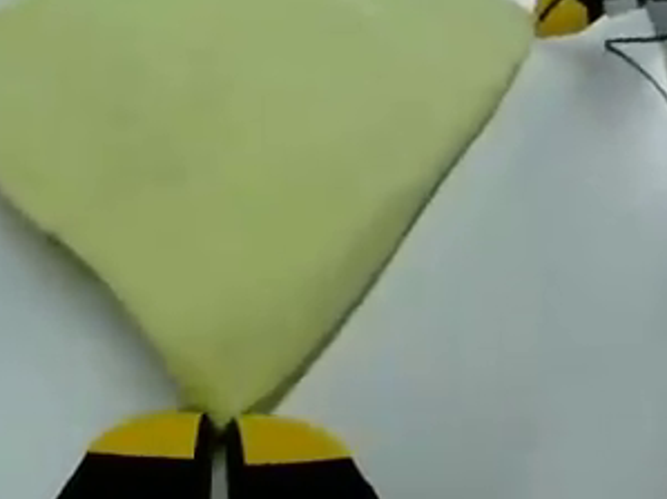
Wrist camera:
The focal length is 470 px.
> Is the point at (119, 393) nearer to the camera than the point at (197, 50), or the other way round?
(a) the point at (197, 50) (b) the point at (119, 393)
(b)
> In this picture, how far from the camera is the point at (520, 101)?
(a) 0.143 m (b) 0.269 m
(b)
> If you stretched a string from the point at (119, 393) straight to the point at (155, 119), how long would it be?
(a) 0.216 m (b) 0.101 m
(b)
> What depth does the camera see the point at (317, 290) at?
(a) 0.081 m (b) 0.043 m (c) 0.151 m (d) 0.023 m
(c)
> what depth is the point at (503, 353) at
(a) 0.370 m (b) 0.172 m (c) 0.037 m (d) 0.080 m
(b)
